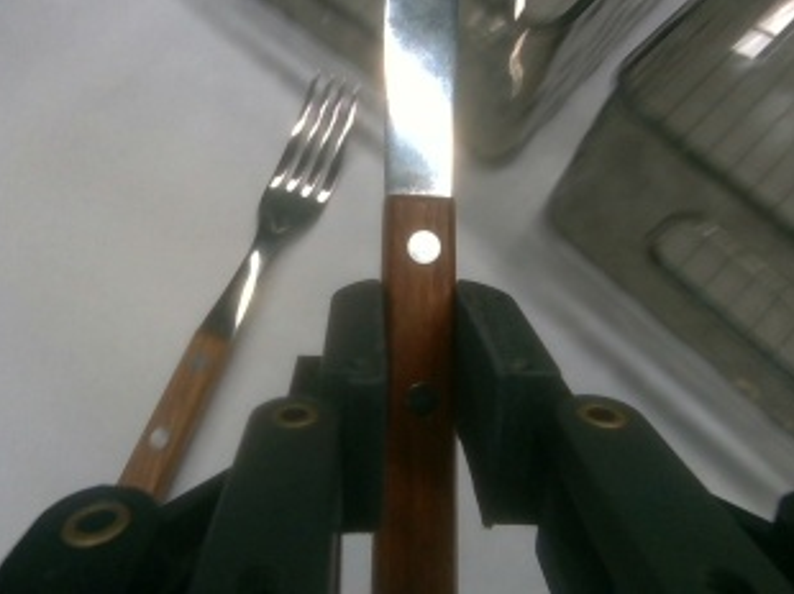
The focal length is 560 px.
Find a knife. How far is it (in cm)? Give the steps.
Position in the image: (416, 536)
Opposite edges: (386, 286), (453, 286)
Size in pixels = 453 − 386 = 67 px
True size ≈ 1.0 cm
Depth = focal length × true size ÷ size in pixels = 560 × 1.0 ÷ 67 = 8.4 cm
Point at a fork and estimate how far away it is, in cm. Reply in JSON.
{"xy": [298, 190], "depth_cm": 21.5}
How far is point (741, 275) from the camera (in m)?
0.152
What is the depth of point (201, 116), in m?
0.227
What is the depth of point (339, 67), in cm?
23.0
